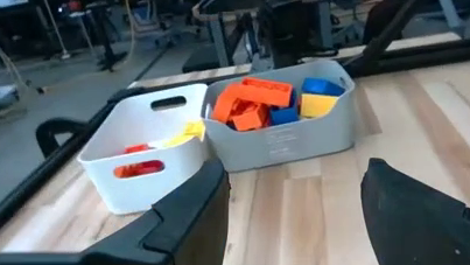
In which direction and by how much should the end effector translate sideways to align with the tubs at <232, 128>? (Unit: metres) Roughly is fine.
0.04 to the left

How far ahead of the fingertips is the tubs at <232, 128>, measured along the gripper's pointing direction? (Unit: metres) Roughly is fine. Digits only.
0.34

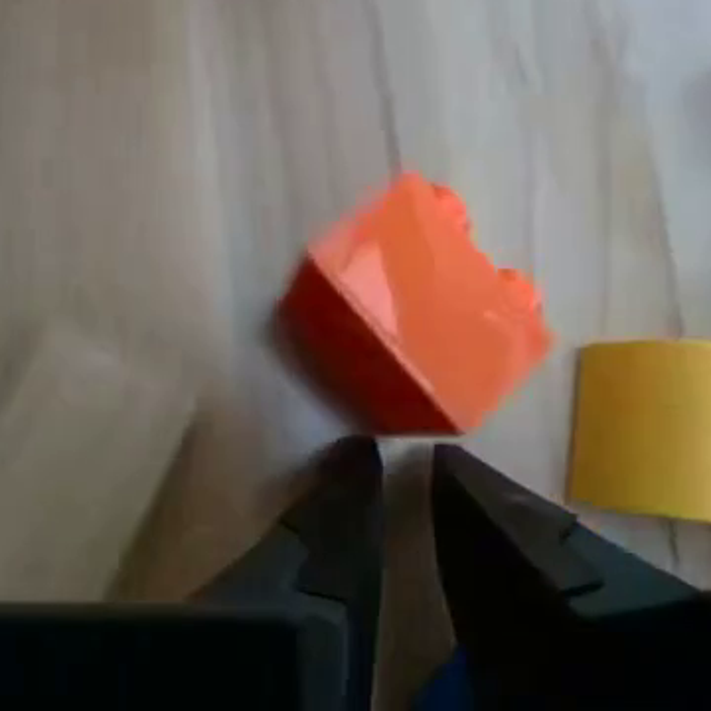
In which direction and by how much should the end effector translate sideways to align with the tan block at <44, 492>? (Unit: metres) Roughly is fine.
0.06 to the left

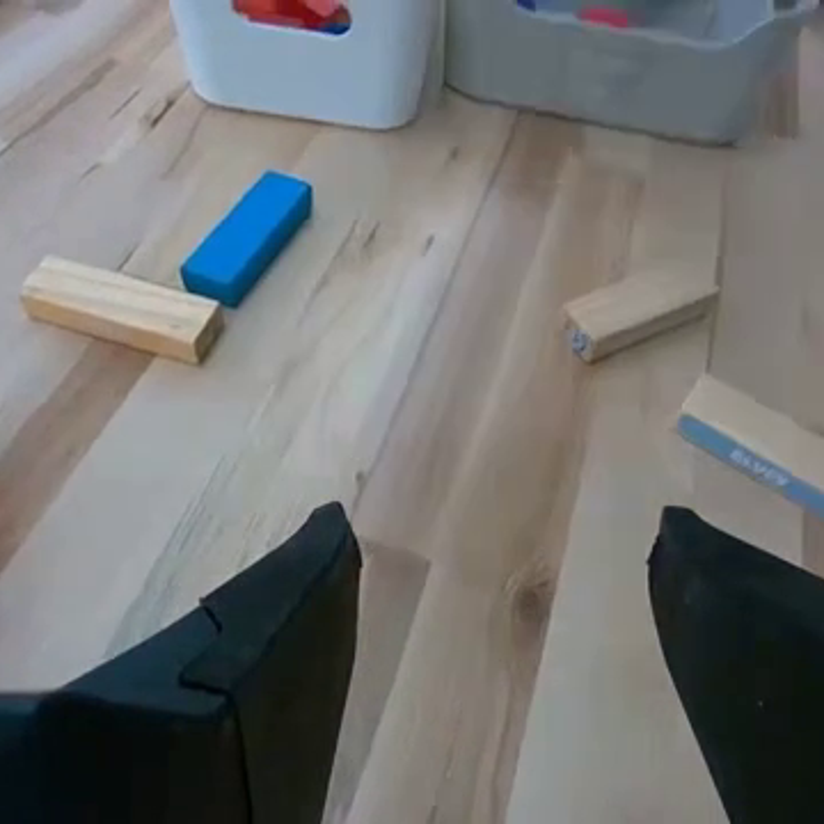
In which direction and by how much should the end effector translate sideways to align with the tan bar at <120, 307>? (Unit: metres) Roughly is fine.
0.13 to the left

